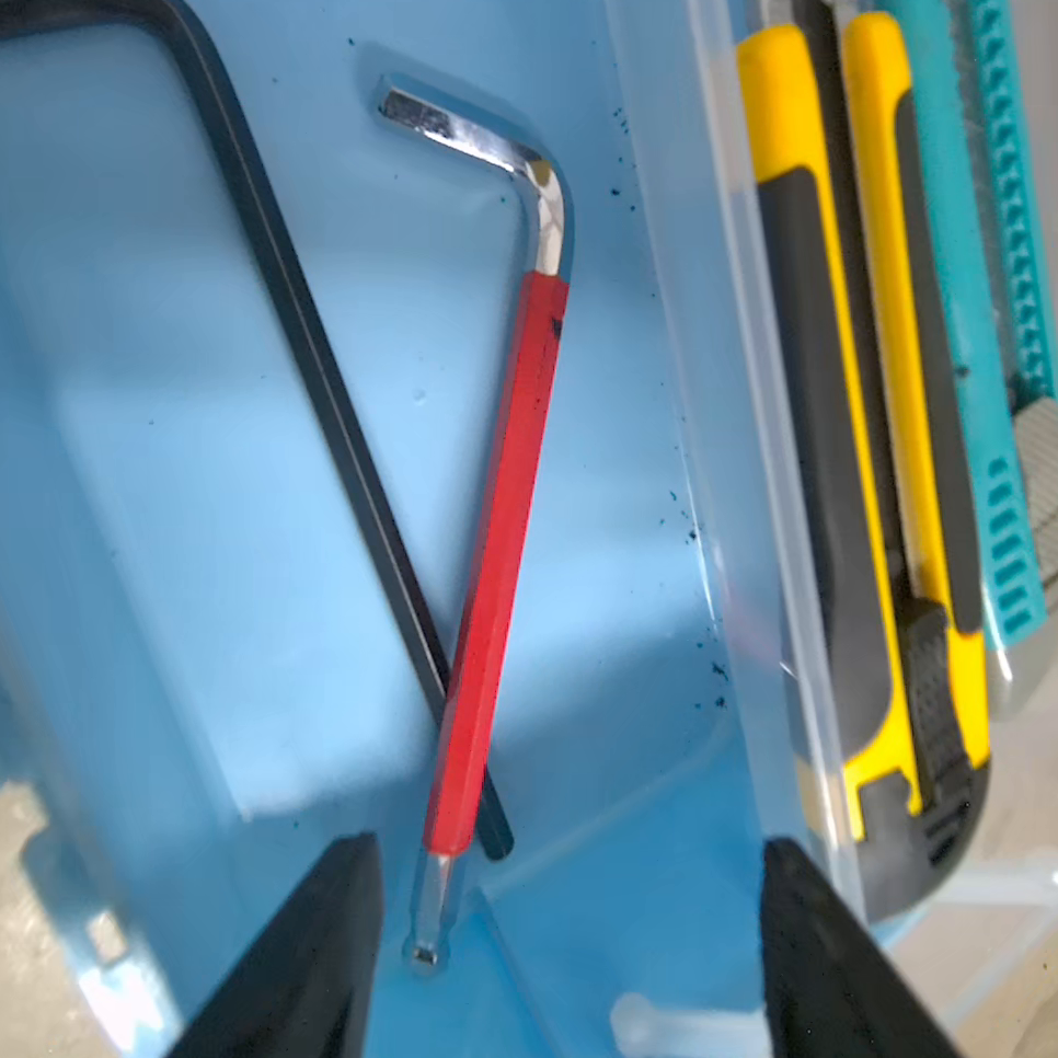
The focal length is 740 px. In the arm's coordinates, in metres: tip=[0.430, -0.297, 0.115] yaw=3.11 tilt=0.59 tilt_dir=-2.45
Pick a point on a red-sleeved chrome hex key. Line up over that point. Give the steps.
Red-sleeved chrome hex key: pixel (411, 107)
Going straight down, the gripper lands at: (382, 656)
Error right in the image ≈ 0.006 m
Error up in the image ≈ 0.116 m
Image right, in the arm's axes = (cos(yaw), sin(yaw)) = (cos(3.11), sin(3.11)) = (-1.000, 0.032)
Image up, in the arm's axes = (-sin(yaw), cos(yaw)) = (-0.032, -1.000)
Move = error right × image right + error up × image up = 0.006 × (-1.000, 0.032) + 0.116 × (-0.032, -1.000) = (-0.010, -0.116) m
Target = tip + move = (0.430, -0.297) + (-0.010, -0.116) = (0.420, -0.413) m
Distance to move = √((-0.010)² + (-0.116)²) = 0.116 m
Lined up to begin with (within 0.02 m)? 0.116 ≥ 0.02, so no
